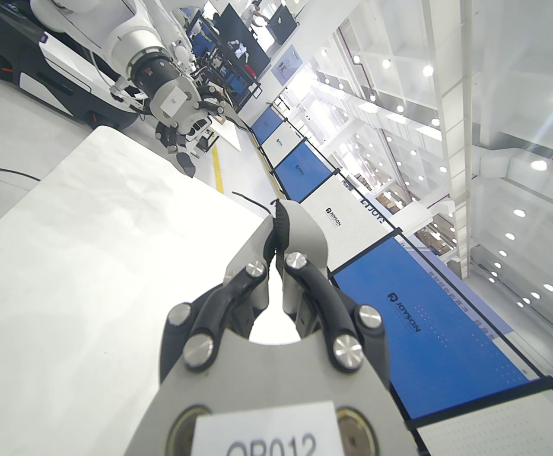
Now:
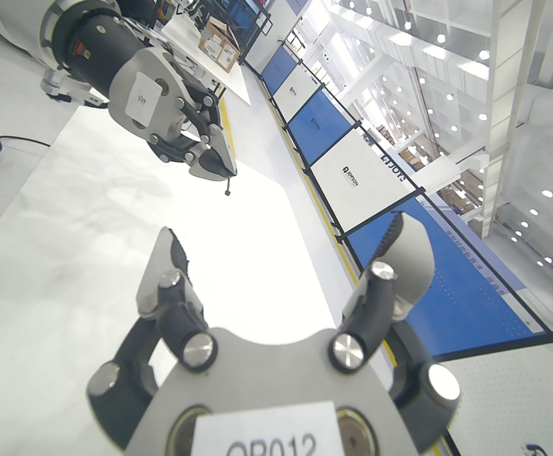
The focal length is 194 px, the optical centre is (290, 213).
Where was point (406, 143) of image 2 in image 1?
[381, 189]
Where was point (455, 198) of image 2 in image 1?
[432, 240]
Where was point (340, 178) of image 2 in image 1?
[324, 219]
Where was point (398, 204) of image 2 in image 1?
[380, 243]
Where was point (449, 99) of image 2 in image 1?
[413, 154]
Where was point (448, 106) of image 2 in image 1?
[413, 160]
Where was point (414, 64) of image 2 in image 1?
[381, 126]
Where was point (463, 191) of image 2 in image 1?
[438, 234]
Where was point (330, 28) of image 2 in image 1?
[310, 96]
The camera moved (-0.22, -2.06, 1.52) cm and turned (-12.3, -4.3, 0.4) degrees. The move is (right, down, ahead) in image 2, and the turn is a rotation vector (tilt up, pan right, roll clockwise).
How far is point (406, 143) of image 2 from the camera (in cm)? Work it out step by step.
Same point in image 1: (381, 189)
Lens distortion: small
Without the rotation = (381, 189) rotated by (12.3, 4.3, -0.4) degrees = (405, 142)
Parallax in x = 405 − 406 = -1 px, too small to triangulate
Depth by eye ≈ 473.6 cm
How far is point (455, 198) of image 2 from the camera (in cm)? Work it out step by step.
Same point in image 1: (432, 240)
Lens distortion: small
Without the rotation = (432, 240) rotated by (12.3, 4.3, -0.4) degrees = (455, 197)
Parallax in y = 197 − 198 = -1 px, too small to triangulate
Depth by eye ≈ 453.6 cm
